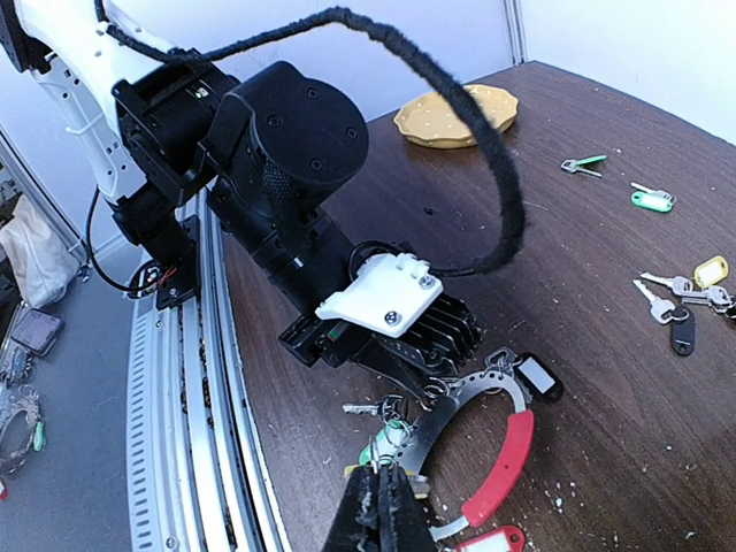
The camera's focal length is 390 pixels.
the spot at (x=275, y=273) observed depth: 23.6 centimeters
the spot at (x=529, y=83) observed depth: 62.2 centimeters
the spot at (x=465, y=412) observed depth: 27.7 centimeters
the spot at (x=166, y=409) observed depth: 35.0 centimeters
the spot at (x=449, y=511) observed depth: 22.9 centimeters
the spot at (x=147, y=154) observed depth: 20.1 centimeters
